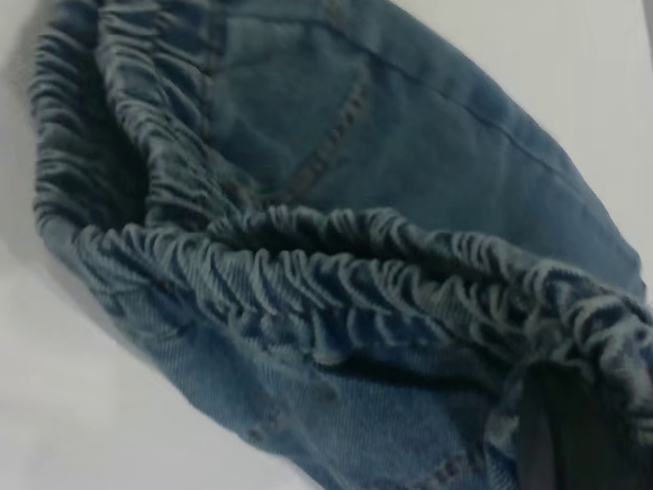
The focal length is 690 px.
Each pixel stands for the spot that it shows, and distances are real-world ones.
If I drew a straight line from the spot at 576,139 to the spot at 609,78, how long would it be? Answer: 5.4 cm.
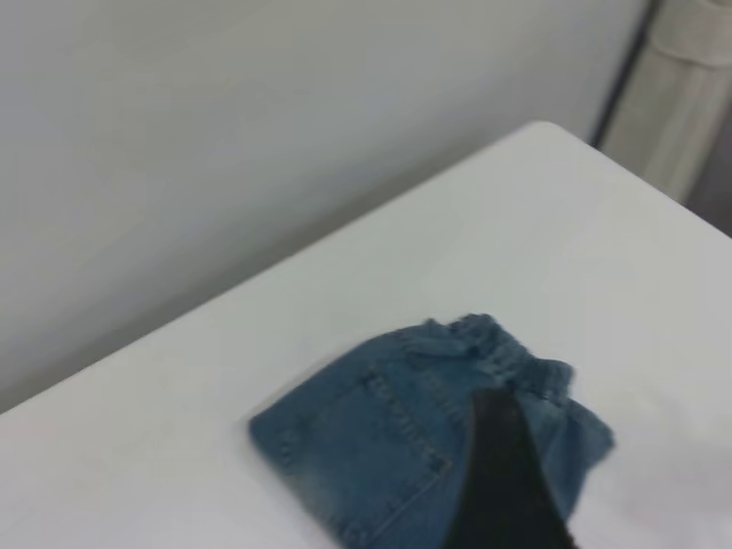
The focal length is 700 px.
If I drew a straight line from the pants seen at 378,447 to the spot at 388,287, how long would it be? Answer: 23.3 cm.
